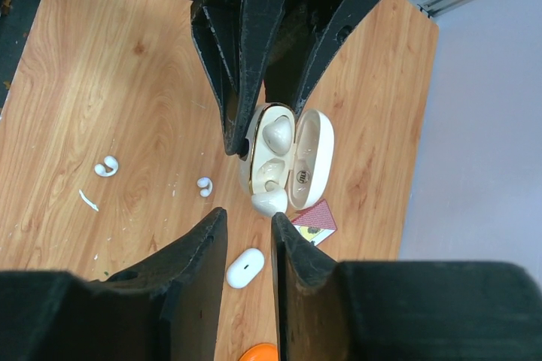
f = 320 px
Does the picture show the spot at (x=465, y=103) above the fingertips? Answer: Yes.
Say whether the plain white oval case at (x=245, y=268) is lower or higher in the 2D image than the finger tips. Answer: Lower.
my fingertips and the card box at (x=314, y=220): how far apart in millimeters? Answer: 412 millimeters.
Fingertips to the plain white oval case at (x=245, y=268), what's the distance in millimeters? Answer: 352 millimeters.
